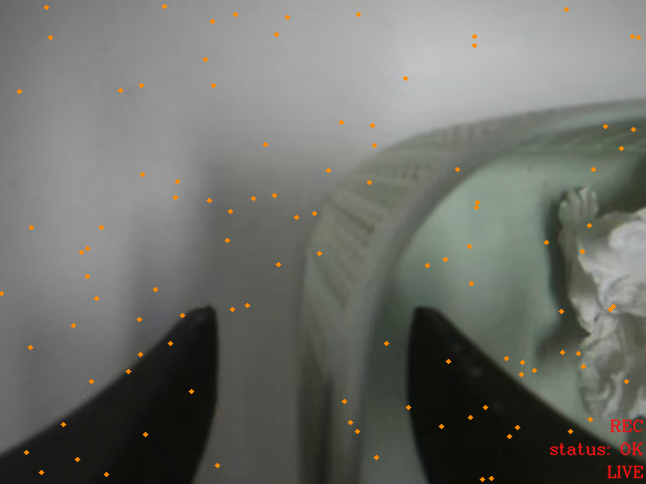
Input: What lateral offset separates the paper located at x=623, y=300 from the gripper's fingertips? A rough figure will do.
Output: For the paper located at x=623, y=300: 87 millimetres to the right.
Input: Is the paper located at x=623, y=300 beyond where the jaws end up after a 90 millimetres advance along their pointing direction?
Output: No
